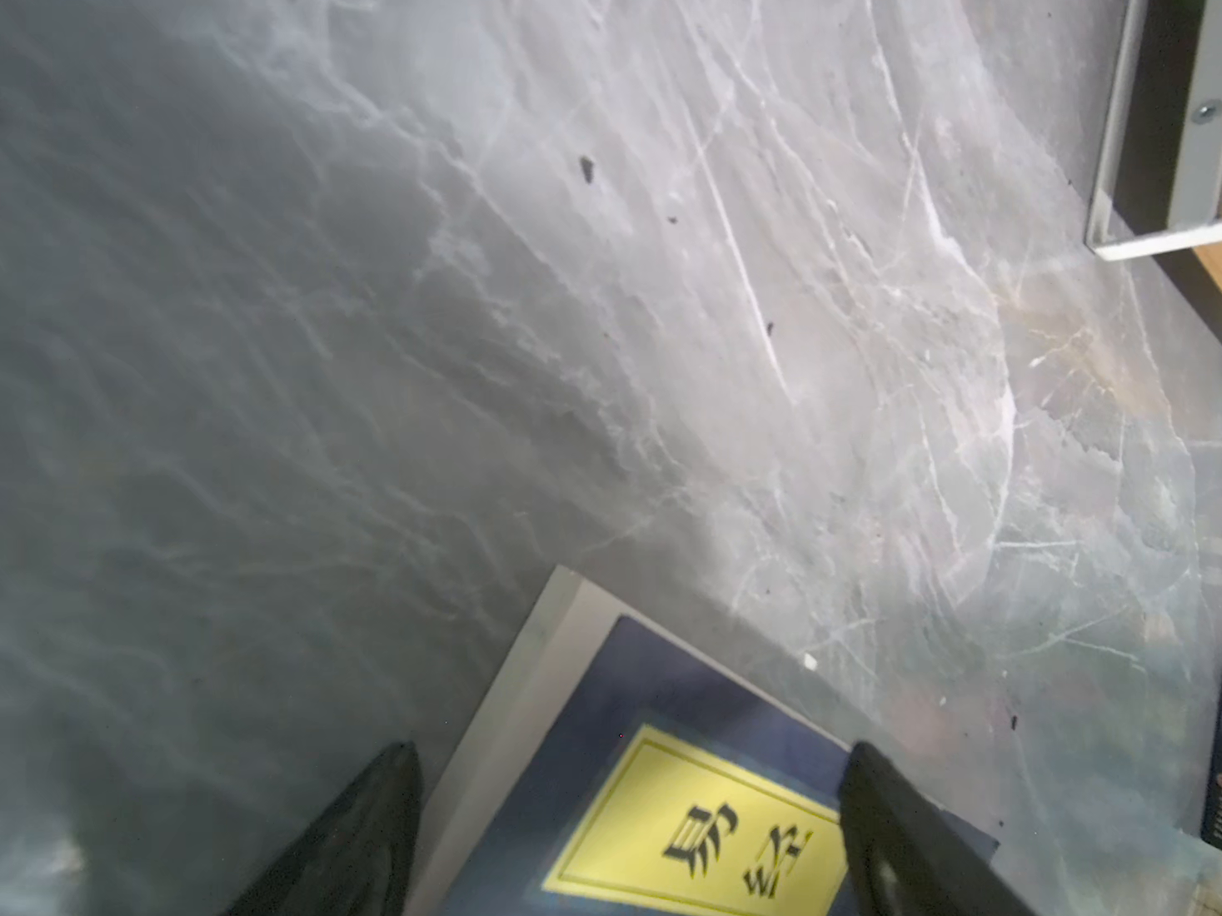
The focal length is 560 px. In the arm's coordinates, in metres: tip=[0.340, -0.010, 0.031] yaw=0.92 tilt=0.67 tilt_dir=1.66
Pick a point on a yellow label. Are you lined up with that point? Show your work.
Yellow label: at (695, 838)
Spot straight below the gripper: (622, 775)
Error right in the picture ≈ 0.019 m
Error up in the picture ≈ -0.018 m
Picture right, in the arm's axes = (cos(yaw), sin(yaw)) = (cos(0.92), sin(0.92)) = (0.606, 0.796)
Picture up, in the arm's axes = (-sin(yaw), cos(yaw)) = (-0.796, 0.606)
Move = error right × picture right + error up × picture up = 0.019 × (0.606, 0.796) + (-0.018) × (-0.796, 0.606) = (0.026, 0.004) m
New position = tip + move = (0.340, -0.010) + (0.026, 0.004) = (0.366, -0.006) m
Length of the move = √(0.026² + 0.004²) = 0.026 m
Lined up (within 0.02 m)? 0.026 ≥ 0.02, so no
